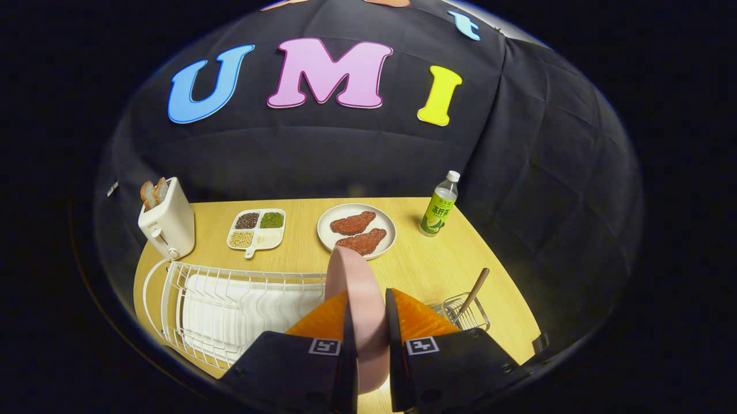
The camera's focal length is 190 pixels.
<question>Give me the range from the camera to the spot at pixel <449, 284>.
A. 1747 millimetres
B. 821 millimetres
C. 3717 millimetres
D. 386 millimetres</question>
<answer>D.</answer>
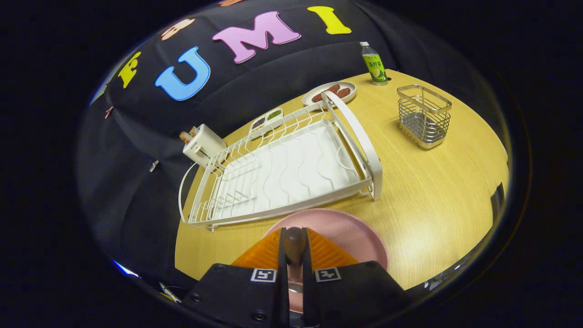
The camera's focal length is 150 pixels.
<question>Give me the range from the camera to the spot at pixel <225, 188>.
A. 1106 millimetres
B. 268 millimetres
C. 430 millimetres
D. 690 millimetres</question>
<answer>C.</answer>
